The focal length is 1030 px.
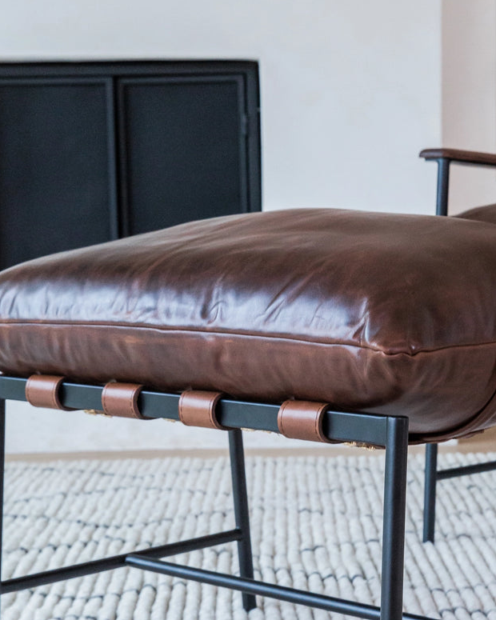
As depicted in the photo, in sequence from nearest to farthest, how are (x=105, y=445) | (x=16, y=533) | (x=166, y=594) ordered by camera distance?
(x=166, y=594) < (x=16, y=533) < (x=105, y=445)

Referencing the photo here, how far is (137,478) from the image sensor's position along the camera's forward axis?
206 cm

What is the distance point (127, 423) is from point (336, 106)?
924 millimetres

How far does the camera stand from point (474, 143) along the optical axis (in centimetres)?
274

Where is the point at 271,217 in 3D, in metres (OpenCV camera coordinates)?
(0.02, -0.09, 1.00)

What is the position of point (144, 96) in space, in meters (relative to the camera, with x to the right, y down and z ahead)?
(-0.26, -0.54, 2.62)

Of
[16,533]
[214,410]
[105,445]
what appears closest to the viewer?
[214,410]

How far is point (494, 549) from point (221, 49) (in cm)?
150

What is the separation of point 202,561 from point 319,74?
1.44 m

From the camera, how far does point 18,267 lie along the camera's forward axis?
40.8 inches

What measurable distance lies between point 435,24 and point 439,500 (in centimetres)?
125

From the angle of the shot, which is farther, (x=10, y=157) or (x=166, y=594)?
(x=10, y=157)

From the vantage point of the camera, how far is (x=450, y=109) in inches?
107

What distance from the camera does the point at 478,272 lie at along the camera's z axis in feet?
2.58

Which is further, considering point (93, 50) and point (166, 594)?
point (93, 50)

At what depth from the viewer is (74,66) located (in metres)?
2.60

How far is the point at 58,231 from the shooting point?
2655mm

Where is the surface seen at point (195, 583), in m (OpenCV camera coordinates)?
(-0.07, 0.37, 1.38)

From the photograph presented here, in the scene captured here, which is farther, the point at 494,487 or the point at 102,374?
the point at 494,487

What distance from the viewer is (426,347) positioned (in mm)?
715

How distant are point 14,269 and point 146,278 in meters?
0.21

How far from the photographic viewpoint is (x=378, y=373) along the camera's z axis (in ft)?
2.34

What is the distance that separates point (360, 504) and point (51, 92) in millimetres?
1401
